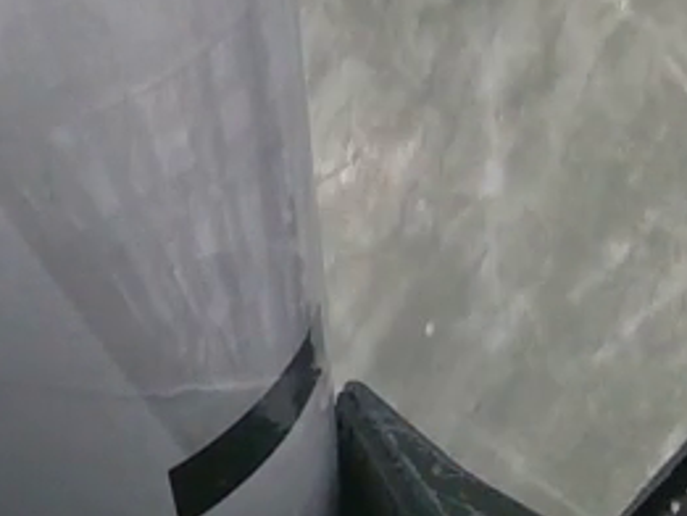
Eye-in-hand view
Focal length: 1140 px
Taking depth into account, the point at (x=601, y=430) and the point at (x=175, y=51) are 0.267 m apart.
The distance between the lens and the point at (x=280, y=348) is 0.095 m.
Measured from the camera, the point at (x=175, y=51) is 0.076 m away.
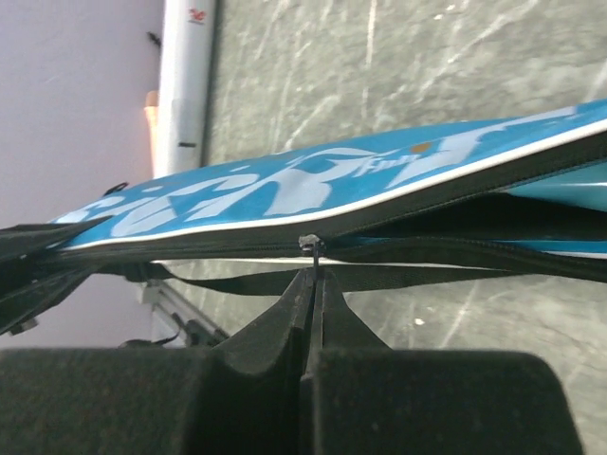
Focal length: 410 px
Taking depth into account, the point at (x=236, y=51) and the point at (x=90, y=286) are 0.507 m apart.
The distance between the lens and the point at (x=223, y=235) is 0.175 m.
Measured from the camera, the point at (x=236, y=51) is 0.538 m away.
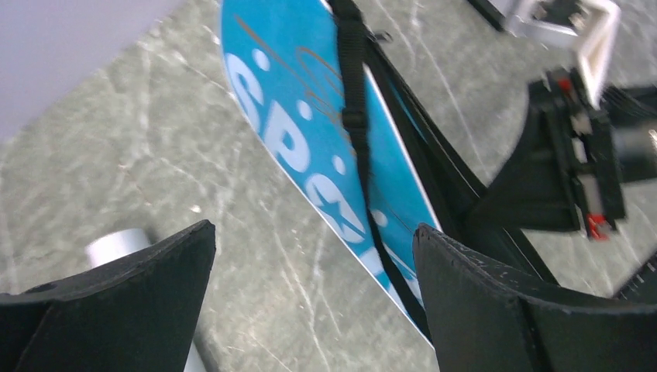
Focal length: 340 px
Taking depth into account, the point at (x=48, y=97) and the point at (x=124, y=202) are 0.198 m apart.
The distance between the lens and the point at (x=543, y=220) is 0.244 m.
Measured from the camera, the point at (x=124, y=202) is 0.455 m away.
